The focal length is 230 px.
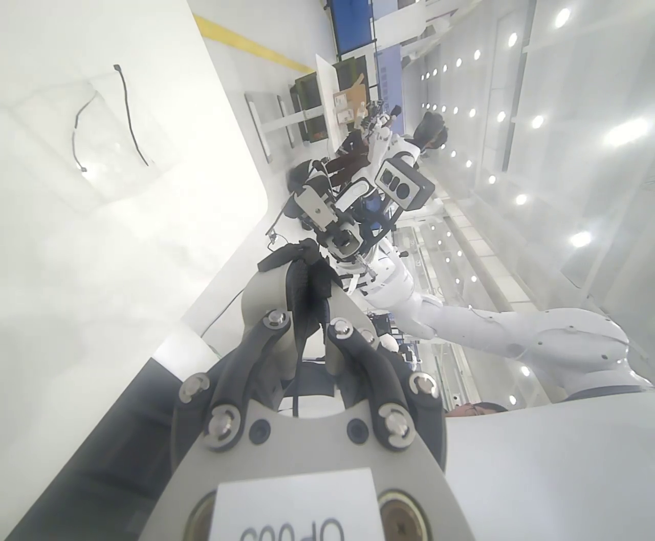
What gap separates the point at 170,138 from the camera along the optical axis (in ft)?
1.084

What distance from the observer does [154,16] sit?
32.6 cm

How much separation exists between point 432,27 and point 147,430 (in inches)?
307.35

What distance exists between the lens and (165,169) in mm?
320

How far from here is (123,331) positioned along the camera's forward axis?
0.816 ft

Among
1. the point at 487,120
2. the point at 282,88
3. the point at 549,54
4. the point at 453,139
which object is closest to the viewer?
the point at 282,88

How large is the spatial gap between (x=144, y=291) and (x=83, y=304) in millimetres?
58

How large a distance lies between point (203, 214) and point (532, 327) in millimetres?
585

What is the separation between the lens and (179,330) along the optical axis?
0.648m

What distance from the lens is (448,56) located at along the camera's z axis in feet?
17.248

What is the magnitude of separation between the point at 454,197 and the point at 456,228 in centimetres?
107.9

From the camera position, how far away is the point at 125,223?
0.863 ft

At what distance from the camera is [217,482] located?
0.169 ft

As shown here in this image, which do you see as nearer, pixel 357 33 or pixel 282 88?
pixel 282 88

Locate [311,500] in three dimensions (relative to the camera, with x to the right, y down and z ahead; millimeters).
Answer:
(-1, 48, 47)

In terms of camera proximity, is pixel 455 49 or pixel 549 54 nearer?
pixel 549 54

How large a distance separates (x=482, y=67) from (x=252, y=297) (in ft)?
23.548

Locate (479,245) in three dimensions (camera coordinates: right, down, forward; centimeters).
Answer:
(360.5, -50.8, 499.1)

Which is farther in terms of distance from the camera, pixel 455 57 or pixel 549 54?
pixel 455 57

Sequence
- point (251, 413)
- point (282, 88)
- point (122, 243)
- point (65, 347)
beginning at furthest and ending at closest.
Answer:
point (282, 88) > point (122, 243) > point (65, 347) > point (251, 413)

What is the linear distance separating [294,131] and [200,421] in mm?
2962

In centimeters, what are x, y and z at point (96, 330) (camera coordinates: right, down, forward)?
(-21.7, 6.1, 22.6)

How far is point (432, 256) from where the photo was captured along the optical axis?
517.5 cm
